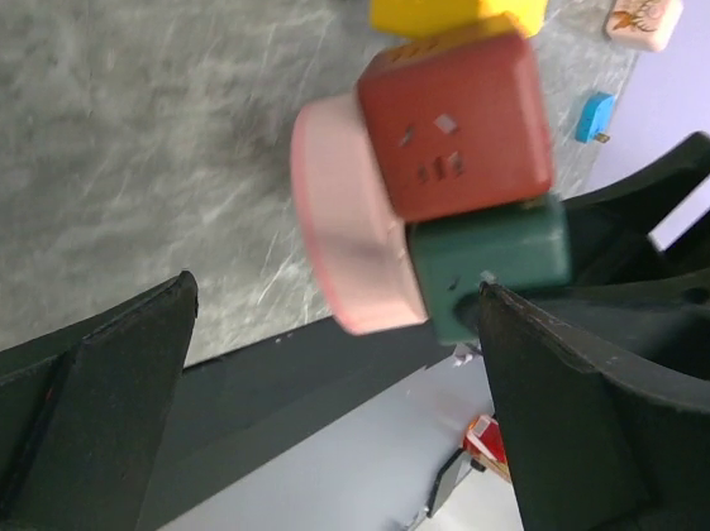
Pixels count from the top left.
If the red cube seen at 458,125 were nudged slightly to the right in the image, would the gap between it and the pink disc seen at 338,228 in the photo shrink?
Answer:
no
If someone pokes the right side of the red cube seen at 458,125 from the camera's perspective, does it slide farther or closer with respect to the pink disc seen at 338,228?
Answer:
closer
